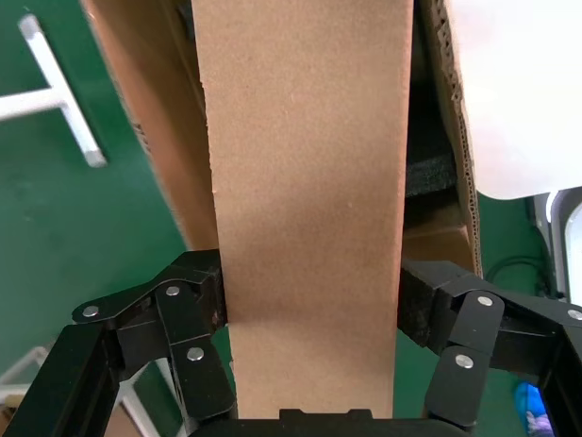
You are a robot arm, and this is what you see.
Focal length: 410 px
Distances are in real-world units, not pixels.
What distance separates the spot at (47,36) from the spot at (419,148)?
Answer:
That's roughly 132.7 cm.
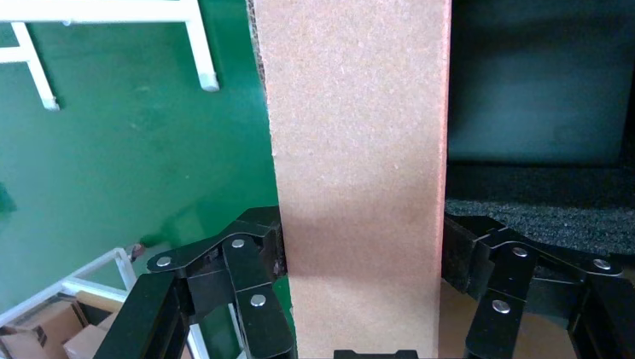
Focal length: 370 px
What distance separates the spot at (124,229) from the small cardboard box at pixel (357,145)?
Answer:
That's roughly 215.7 cm.
